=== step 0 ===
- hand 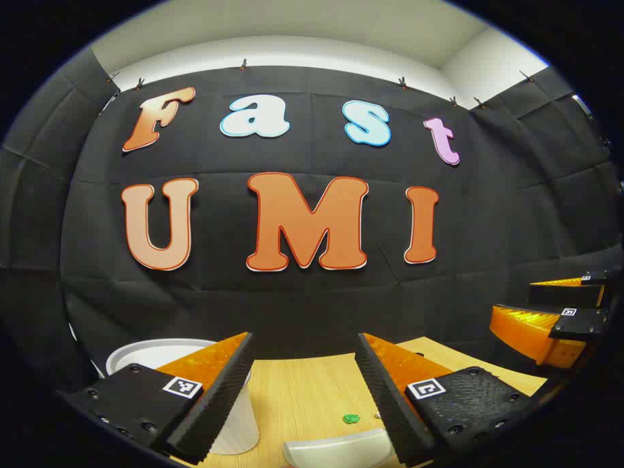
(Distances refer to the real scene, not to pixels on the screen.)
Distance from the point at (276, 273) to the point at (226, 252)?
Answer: Roughly 15.2cm in a straight line.
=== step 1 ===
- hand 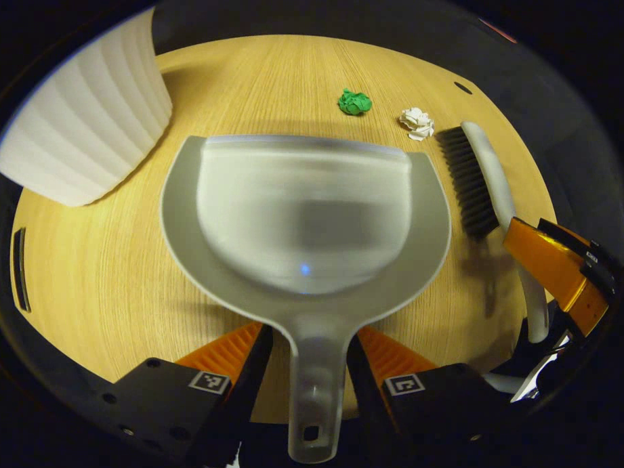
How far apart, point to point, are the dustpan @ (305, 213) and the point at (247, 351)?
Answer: About 11.7cm.
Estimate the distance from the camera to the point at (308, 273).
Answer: About 15.6cm.
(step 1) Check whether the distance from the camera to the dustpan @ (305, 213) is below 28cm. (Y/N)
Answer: Y
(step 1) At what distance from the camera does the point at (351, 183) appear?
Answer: Somewhere near 17.5cm.
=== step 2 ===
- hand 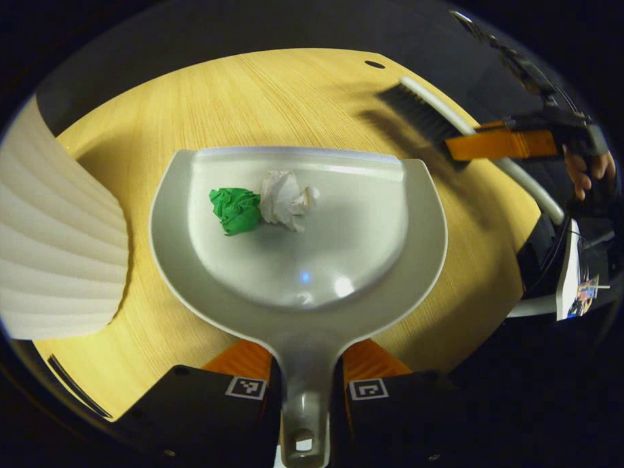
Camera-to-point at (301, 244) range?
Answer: 15.6cm.
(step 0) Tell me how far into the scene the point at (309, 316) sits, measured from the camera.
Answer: Around 58.4cm.
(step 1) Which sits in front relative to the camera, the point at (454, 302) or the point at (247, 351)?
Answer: Pretty sure it's the point at (247, 351).
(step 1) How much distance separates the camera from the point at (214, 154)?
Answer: Roughly 16.3cm.
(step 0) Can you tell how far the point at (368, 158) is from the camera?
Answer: I'd say 62.9cm.
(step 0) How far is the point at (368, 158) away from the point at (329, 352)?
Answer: Somewhere around 71.0cm.
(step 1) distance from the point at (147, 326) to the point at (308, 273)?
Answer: Straight line: 15.3cm.
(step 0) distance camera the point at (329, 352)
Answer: Close to 59.5cm.
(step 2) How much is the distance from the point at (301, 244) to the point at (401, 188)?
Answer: Roughly 10.1cm in a straight line.
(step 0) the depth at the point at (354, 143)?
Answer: The camera is 62.0cm from the point at (354, 143).
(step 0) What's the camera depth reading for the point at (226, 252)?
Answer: 55.2cm from the camera.
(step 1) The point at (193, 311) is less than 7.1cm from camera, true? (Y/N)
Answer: N
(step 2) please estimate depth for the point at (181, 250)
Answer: About 13.0cm from the camera.
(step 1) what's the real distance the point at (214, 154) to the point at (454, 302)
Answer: ~27.6cm
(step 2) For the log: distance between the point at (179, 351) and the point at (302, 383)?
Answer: About 14.4cm apart.
